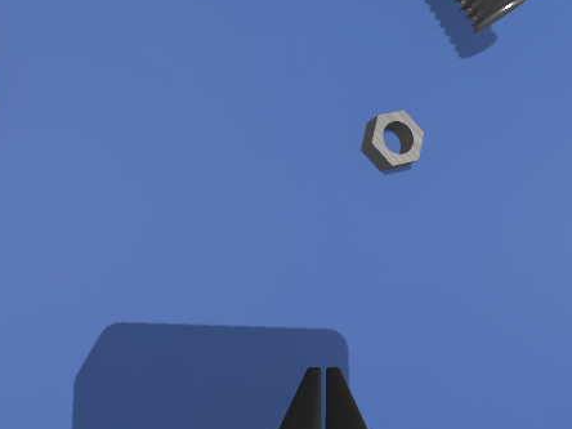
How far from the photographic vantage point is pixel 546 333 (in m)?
0.14

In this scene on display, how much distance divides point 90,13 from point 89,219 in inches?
1.80

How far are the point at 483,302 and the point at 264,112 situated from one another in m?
0.07

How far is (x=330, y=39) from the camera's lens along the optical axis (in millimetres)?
139

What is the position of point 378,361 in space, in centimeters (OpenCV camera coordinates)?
(2.2, 3.4, 13.0)

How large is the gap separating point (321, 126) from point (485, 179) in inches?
1.88

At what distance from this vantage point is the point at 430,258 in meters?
0.14

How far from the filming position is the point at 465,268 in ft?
0.46

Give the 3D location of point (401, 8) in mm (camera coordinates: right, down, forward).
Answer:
(31, -56, 147)

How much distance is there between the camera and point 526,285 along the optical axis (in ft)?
0.48

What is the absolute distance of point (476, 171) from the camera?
0.15 m

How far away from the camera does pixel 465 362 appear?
13.7 centimetres

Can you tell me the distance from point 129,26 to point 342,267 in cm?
7.3

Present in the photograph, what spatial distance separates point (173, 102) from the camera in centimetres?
12.6

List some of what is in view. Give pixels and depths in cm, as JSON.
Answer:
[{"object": "nut", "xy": [403, 134], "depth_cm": 13.8}]
